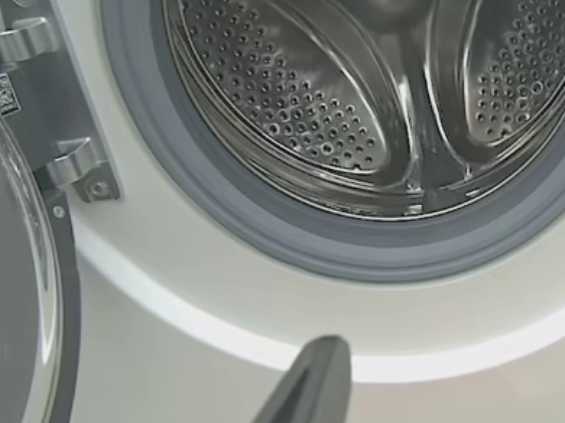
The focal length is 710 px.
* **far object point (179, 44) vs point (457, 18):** Point (457, 18)
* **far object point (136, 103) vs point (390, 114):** Point (390, 114)
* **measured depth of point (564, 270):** 465 millimetres
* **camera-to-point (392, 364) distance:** 506 millimetres
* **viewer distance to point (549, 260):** 465 millimetres
